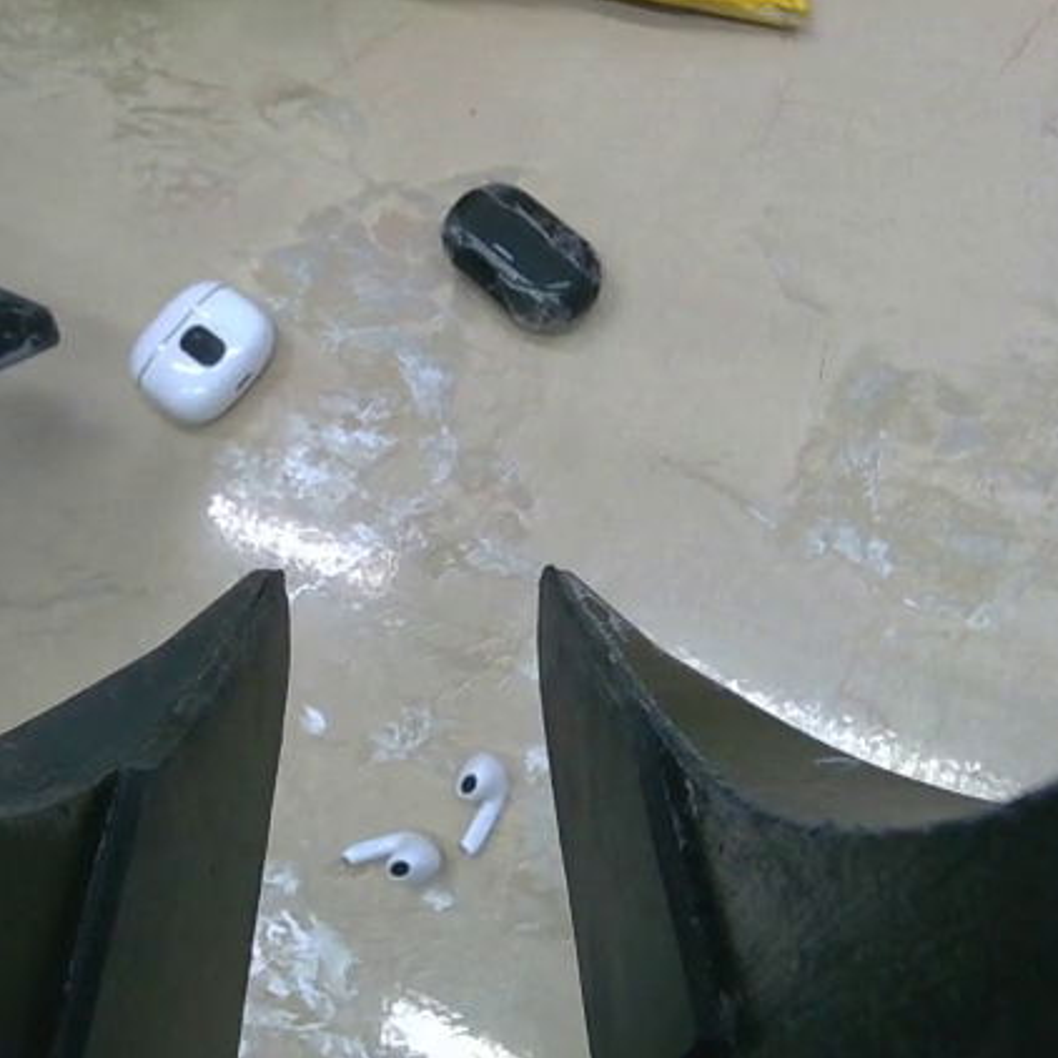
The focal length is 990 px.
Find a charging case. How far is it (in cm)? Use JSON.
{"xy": [206, 347], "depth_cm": 36.6}
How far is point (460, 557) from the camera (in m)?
0.35
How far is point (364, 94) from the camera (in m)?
0.42
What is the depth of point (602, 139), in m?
0.40
